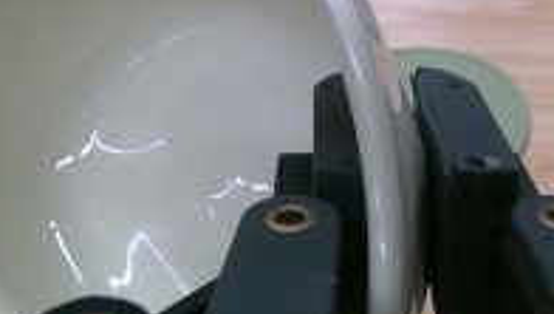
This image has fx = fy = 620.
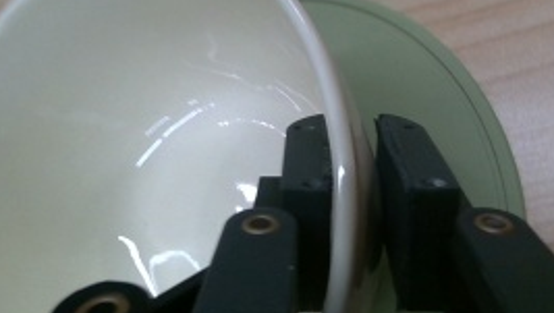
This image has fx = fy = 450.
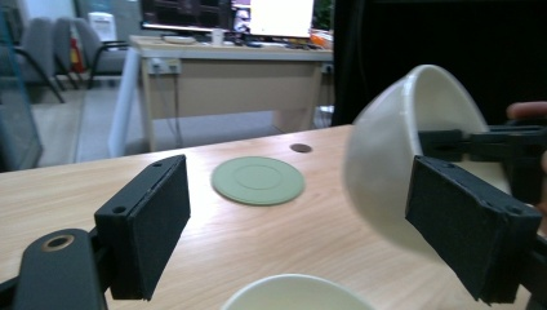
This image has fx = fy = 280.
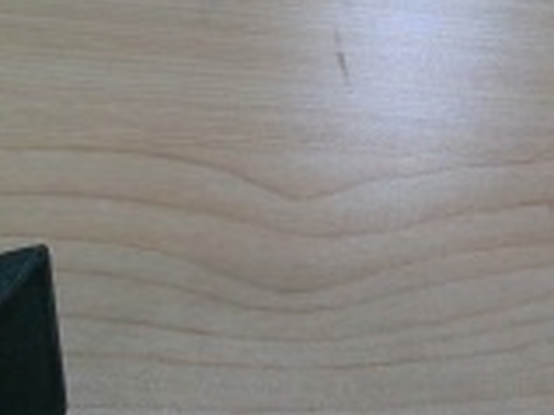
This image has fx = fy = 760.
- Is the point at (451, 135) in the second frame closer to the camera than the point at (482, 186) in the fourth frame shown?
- Yes
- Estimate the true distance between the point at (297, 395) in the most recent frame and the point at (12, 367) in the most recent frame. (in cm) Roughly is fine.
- 6 centimetres
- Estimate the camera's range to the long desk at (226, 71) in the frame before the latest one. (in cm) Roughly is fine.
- 165 centimetres
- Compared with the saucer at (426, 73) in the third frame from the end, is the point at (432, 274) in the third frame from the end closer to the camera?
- Yes
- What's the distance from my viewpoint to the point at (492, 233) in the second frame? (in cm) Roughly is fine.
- 7 centimetres
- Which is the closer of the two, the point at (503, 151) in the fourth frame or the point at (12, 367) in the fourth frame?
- The point at (12, 367) in the fourth frame
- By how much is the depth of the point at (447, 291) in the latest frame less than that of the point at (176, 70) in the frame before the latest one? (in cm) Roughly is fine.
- 135 centimetres
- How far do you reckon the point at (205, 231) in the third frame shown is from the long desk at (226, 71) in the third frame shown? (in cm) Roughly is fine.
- 143 centimetres
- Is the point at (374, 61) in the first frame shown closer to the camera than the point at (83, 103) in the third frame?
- Yes
